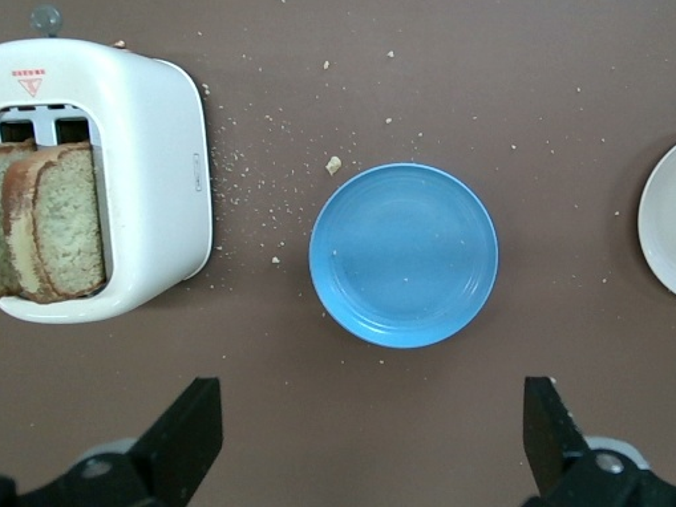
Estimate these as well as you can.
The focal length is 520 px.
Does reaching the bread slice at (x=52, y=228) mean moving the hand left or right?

left

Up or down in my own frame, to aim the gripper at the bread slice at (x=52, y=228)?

up

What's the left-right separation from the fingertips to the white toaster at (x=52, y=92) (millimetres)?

left by 255mm

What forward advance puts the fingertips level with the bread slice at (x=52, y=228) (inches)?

7.1in

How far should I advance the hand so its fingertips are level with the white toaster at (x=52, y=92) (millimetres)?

227mm

